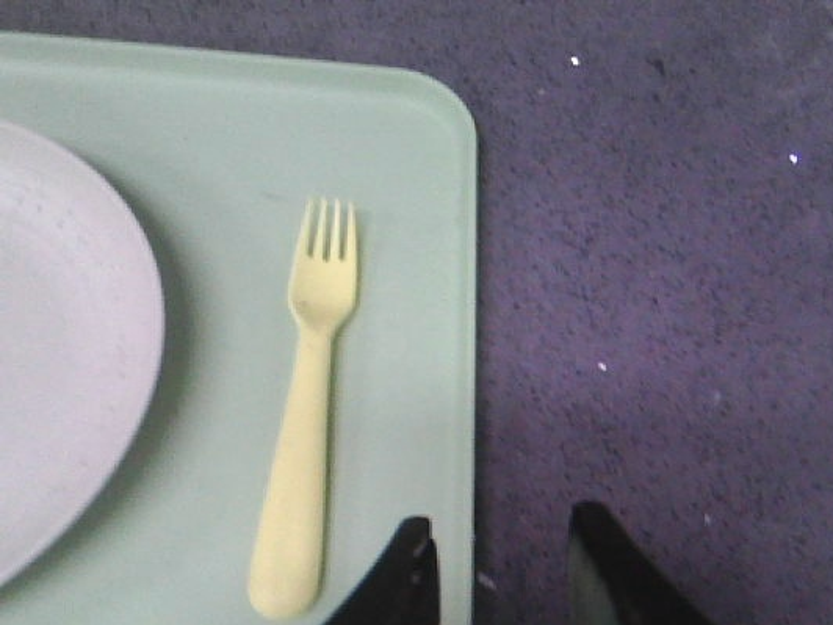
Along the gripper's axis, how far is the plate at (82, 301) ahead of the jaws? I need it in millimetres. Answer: roughly 176 millimetres
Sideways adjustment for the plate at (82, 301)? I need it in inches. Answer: 6.2 inches left
